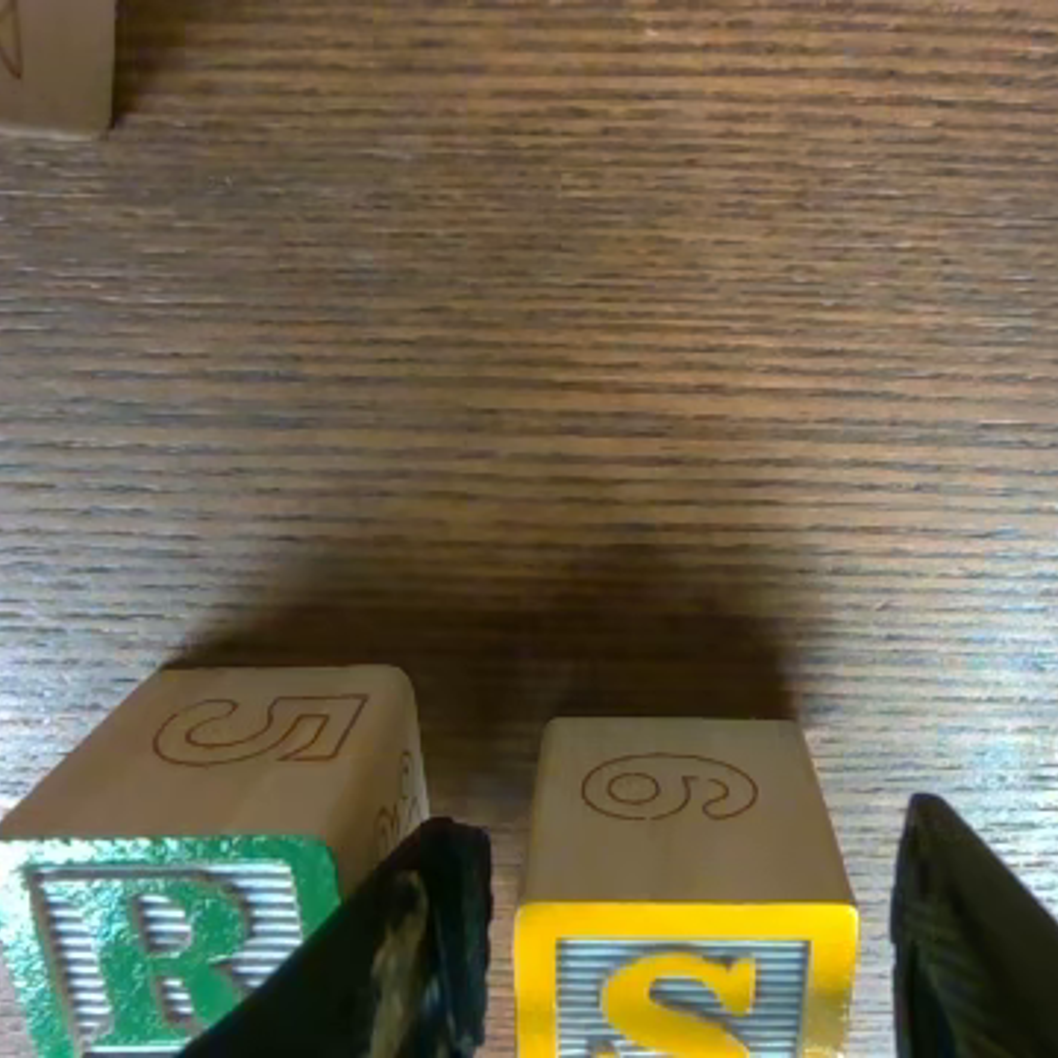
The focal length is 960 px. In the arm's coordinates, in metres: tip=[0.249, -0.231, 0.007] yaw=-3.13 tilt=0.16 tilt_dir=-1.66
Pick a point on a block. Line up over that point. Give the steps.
Block: at (686, 938)
Where the gripper would land: (647, 868)
Error right in the picture ≈ 0.003 m
Error up in the picture ≈ 0.002 m
Picture right, in the arm's axes = (cos(yaw), sin(yaw)) = (cos(-3.13), sin(-3.13)) = (-1.000, -0.012)
Picture up, in the arm's axes = (-sin(yaw), cos(yaw)) = (0.012, -1.000)
Move = error right · picture right + error up · picture up = 0.003 · (-1.000, -0.012) + 0.002 · (0.012, -1.000) = (-0.003, -0.002) m
Target = tip + move = (0.249, -0.231) + (-0.003, -0.002) = (0.246, -0.233) m
Length of the move = √((-0.003)² + (-0.002)²) = 0.004 m
Lined up before the move (within 0.02 m)? 0.004 < 0.02, so yes
